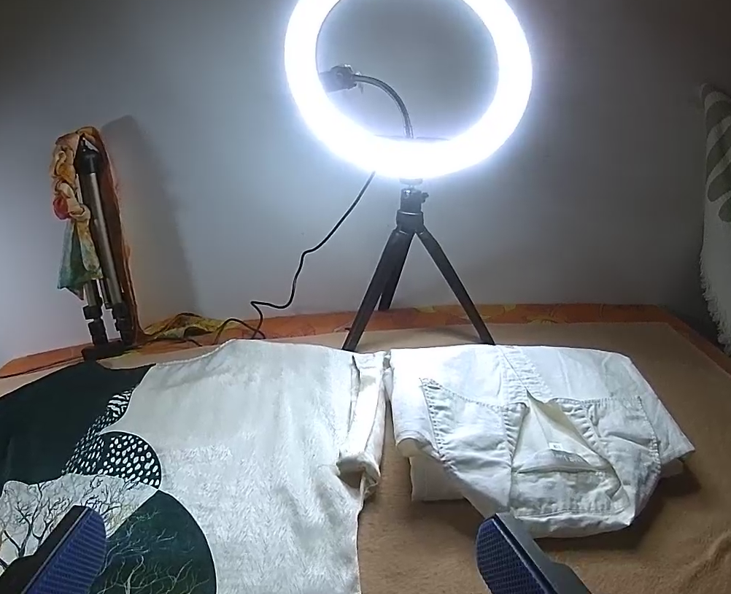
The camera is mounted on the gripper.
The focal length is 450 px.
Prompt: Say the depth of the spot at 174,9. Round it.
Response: 48 cm

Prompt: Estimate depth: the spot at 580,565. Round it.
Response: 21 cm

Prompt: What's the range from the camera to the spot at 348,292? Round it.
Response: 64 cm

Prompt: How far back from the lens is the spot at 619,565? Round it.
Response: 21 cm

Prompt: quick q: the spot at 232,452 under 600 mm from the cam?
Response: yep

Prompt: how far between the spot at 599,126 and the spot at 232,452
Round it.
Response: 66 cm

